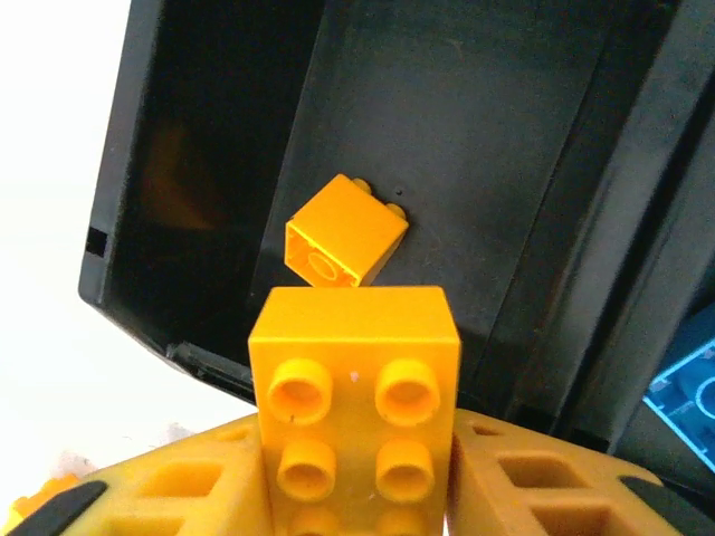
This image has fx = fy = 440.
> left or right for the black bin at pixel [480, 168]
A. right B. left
A
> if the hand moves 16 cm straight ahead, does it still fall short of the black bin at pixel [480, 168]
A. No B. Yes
A
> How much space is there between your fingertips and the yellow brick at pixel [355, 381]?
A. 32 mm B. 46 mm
A
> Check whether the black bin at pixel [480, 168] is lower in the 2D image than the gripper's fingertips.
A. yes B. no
B
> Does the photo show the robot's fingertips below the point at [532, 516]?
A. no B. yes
A
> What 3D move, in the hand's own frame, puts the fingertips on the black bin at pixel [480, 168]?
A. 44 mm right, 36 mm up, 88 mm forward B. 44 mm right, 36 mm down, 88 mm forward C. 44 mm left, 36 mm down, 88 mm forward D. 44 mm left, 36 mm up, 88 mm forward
A
